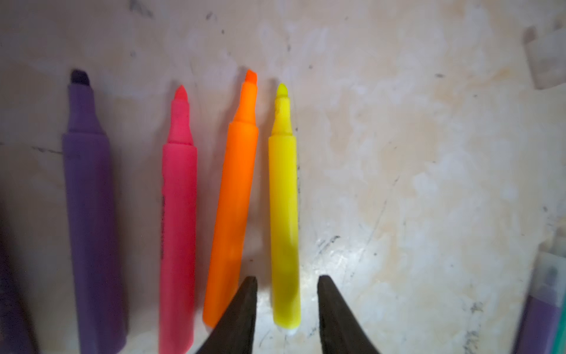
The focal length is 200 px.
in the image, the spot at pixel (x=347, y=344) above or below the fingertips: below
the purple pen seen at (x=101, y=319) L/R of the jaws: left
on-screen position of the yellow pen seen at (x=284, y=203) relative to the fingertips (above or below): above
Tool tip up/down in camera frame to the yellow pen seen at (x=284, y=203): up
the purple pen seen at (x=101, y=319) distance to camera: 3.4 inches
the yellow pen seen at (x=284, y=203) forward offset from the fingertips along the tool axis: 0.8 inches
